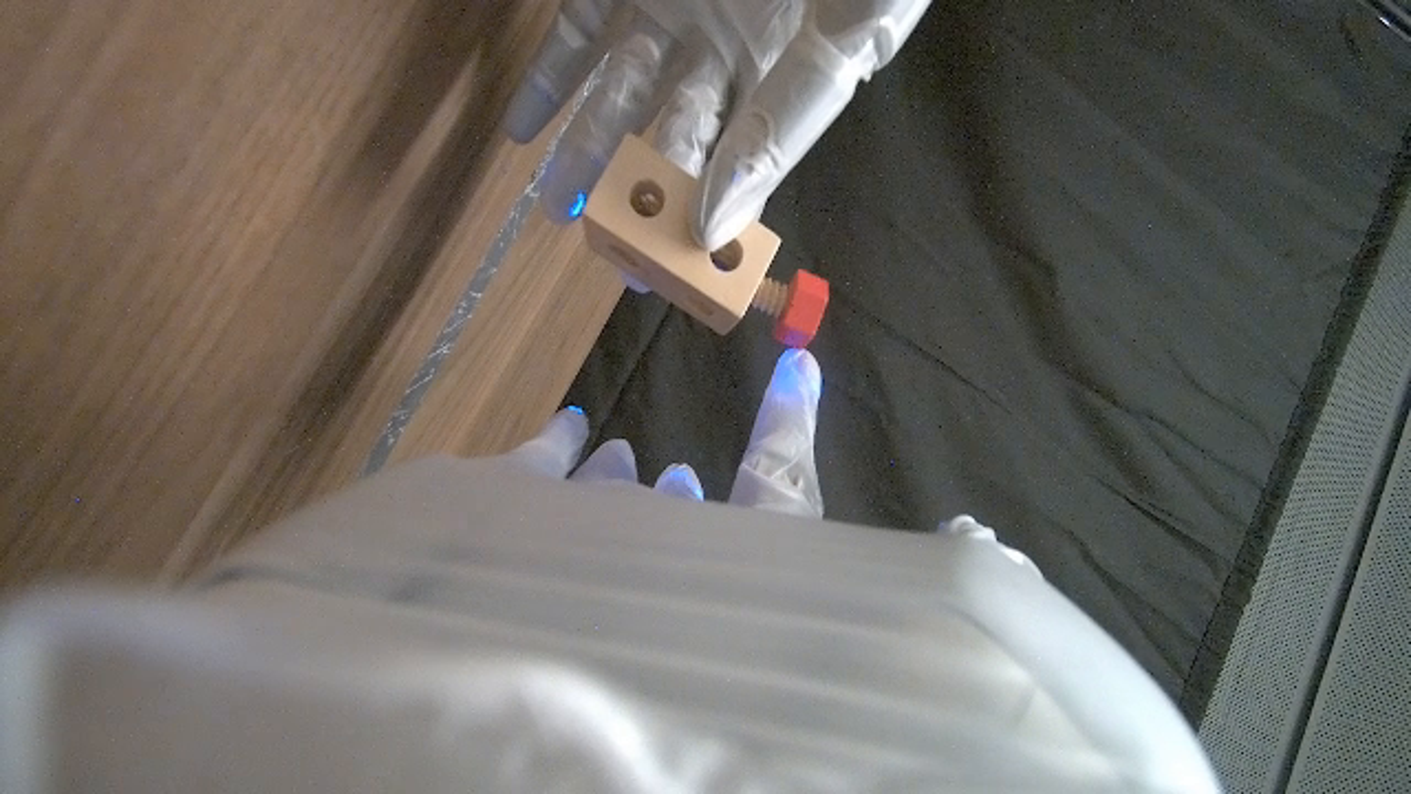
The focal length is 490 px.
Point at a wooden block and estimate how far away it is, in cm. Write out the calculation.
Position in the image: (640, 206)
Opposite edges: (599, 182), (755, 291)
Size in pixels = sqrt((755 - 599)**2 + (291 - 182)**2) = 190 px
Physical size ~ 5.8 cm
Depth = focal length * physical size / size in pixels = 490 * 5.8 / 190 = 15.0 cm
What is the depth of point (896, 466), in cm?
57.0
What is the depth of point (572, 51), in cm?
19.2
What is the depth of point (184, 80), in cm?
12.7
